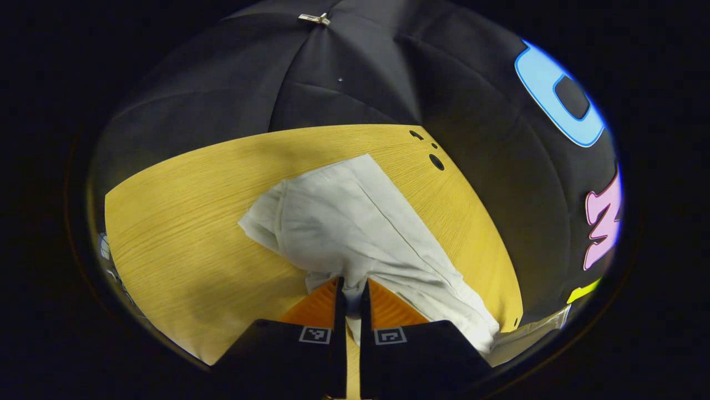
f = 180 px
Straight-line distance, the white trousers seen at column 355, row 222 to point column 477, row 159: four hundred twenty-eight millimetres.
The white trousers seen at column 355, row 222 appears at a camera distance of one hundred ninety-nine millimetres.
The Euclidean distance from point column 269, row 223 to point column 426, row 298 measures two hundred millimetres.
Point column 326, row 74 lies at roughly three hundred eighty-eight millimetres from the camera.
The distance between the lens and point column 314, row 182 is two hundred seven millimetres.
